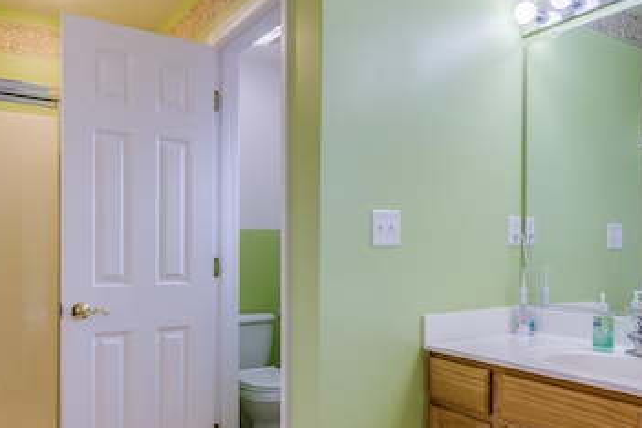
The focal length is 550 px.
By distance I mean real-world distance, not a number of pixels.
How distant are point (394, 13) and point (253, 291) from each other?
7.03 feet

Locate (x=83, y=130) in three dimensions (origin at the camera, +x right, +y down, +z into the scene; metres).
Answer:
(-0.90, -0.31, 2.11)

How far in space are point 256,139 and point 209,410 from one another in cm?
192

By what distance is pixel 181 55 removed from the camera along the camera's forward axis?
2.34 m

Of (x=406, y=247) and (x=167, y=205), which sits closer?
(x=406, y=247)

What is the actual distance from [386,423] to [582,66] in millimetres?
1519

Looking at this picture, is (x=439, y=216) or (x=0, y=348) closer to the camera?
(x=439, y=216)

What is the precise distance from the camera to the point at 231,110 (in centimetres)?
247

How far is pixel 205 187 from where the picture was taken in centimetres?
237

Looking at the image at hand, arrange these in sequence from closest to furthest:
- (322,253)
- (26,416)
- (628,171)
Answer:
(322,253) < (628,171) < (26,416)

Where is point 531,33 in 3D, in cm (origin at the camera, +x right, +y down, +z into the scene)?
(83, -71, 221)

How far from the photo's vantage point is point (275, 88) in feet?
12.4

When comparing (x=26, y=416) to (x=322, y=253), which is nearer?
(x=322, y=253)

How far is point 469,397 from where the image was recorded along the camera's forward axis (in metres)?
1.70

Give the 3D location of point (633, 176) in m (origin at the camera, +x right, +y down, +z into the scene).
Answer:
(1.14, -0.13, 2.00)

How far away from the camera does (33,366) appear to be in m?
2.45

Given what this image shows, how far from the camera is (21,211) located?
2465 millimetres

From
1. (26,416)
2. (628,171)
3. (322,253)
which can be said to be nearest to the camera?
(322,253)

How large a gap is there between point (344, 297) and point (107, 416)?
1.10 m

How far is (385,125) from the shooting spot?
1.83m

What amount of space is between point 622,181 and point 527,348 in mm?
746

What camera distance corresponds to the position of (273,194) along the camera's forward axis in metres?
3.70

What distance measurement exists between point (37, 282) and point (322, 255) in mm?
1494
